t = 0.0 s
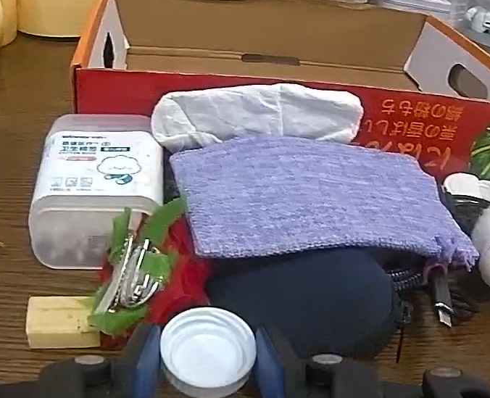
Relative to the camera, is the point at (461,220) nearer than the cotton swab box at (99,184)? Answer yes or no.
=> no
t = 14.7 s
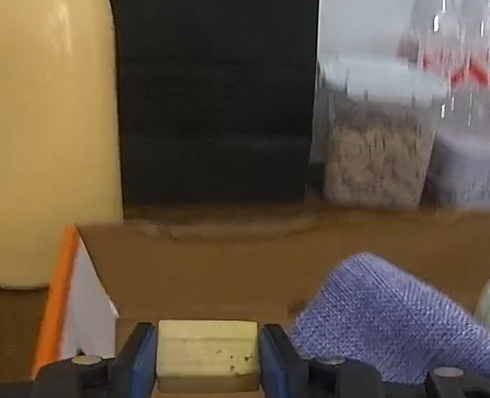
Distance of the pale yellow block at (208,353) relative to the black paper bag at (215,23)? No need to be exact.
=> 14 in
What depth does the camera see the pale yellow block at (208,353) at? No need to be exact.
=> 5 in
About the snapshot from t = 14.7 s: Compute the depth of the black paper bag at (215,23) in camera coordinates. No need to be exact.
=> 17 in
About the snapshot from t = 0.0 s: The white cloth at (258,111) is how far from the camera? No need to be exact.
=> 11 in
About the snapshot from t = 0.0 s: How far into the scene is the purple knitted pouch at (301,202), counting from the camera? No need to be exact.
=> 9 in
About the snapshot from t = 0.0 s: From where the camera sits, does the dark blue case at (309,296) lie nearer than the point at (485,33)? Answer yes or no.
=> yes
